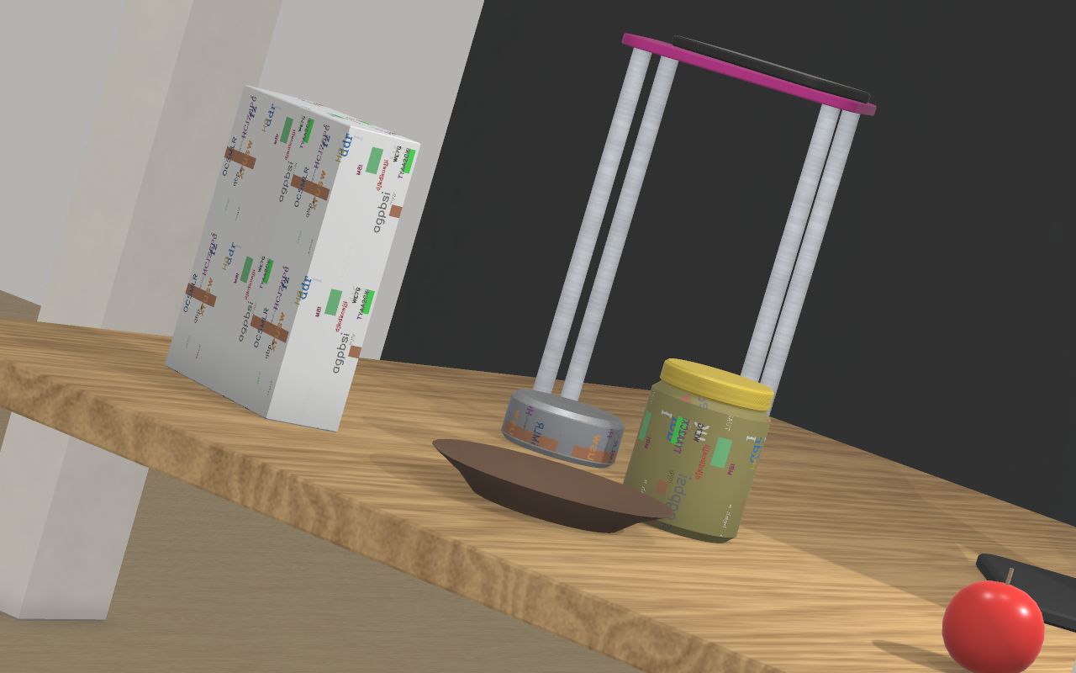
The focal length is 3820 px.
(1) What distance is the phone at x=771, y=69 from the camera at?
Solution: 2.77 m
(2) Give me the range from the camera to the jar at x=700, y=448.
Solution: 2.49 m
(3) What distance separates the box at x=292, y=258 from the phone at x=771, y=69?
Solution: 0.46 m
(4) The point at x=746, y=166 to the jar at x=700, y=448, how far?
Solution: 4.37 m
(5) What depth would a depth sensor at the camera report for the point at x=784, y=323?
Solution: 2.87 m
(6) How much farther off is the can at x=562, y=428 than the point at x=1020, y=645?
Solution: 0.43 m
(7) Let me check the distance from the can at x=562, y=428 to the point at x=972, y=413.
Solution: 3.58 m
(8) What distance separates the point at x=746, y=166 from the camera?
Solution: 6.84 m
